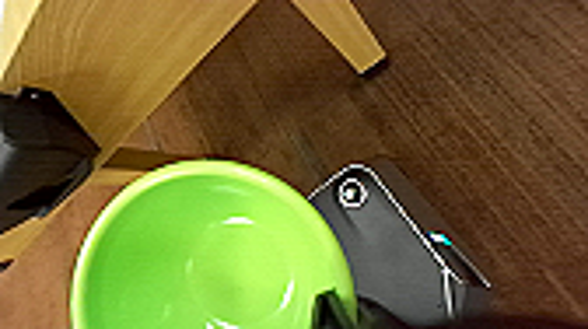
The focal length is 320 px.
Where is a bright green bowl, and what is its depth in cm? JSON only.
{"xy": [211, 253], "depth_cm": 16.3}
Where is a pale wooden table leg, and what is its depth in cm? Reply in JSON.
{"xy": [334, 15], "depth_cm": 61.3}
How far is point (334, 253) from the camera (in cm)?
14.2
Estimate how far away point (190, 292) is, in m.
0.16
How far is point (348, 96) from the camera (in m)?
0.92
